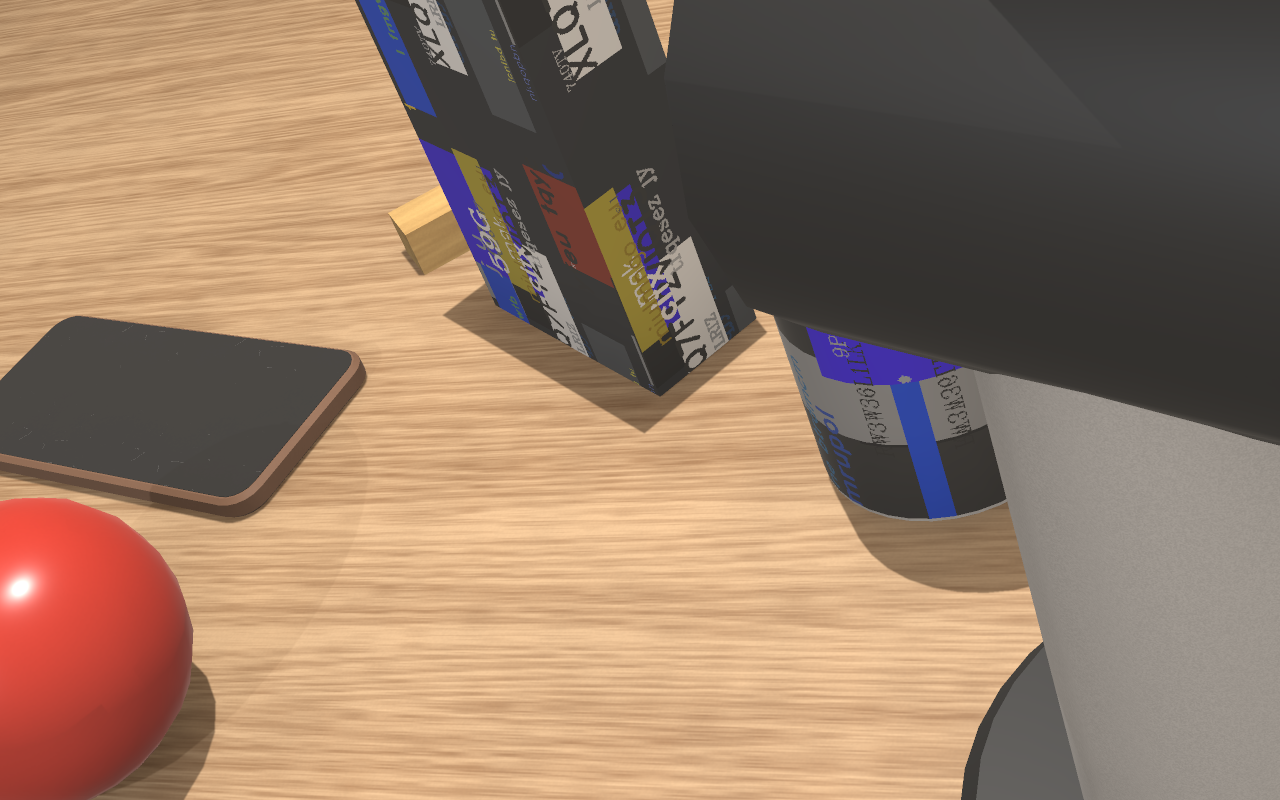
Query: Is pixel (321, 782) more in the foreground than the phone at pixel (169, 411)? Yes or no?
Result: yes
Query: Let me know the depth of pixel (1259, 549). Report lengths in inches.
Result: 9.8 inches
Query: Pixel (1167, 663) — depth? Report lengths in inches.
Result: 10.6 inches
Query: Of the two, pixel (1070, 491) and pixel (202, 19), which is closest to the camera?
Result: pixel (1070, 491)
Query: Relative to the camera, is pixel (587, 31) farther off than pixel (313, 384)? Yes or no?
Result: no
